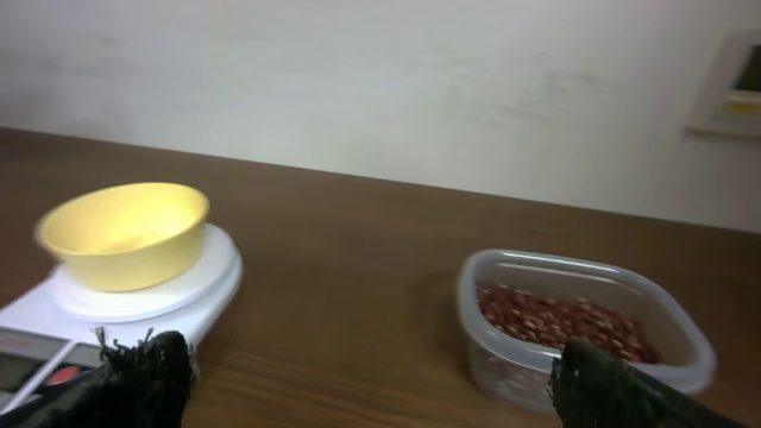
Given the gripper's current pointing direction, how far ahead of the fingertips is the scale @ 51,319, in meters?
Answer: 0.159 m
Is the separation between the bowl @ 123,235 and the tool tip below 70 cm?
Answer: Yes
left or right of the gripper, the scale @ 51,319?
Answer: Left
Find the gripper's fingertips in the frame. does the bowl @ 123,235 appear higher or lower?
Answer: Higher
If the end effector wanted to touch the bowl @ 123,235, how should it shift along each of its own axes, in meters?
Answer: 0.242 m left, 0.099 m down, 0.247 m forward
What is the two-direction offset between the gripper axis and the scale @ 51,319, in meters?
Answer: 0.250 m left, 0.124 m down
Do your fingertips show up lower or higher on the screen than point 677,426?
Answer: Higher
